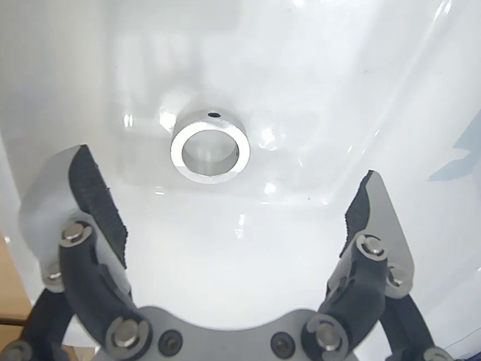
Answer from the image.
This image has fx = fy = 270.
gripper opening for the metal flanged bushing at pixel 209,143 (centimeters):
5
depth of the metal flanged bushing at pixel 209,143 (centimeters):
17
